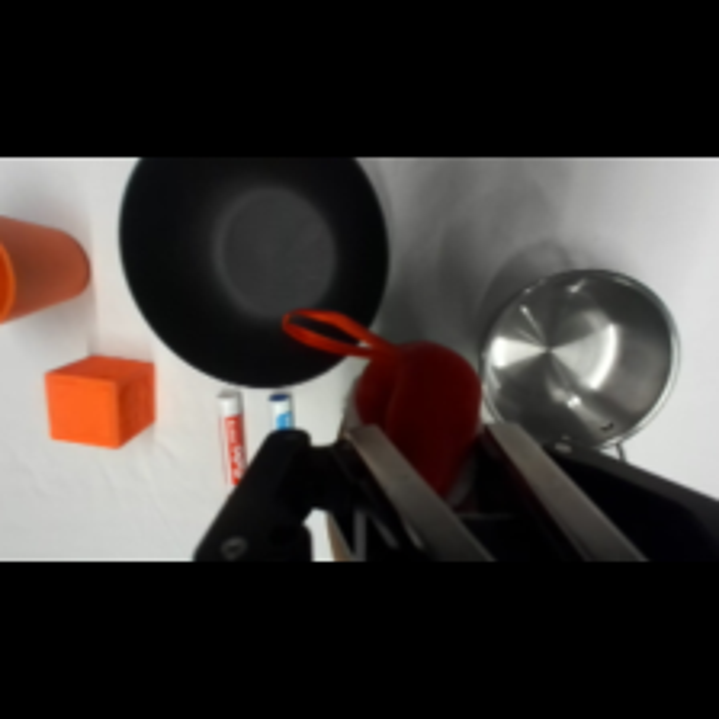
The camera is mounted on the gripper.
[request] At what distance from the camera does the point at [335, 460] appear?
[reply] approx. 10.9cm
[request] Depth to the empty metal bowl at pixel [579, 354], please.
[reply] approx. 29.6cm
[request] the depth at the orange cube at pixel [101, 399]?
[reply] approx. 28.5cm
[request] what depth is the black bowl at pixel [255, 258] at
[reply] approx. 29.9cm
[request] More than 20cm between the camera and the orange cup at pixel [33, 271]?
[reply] yes
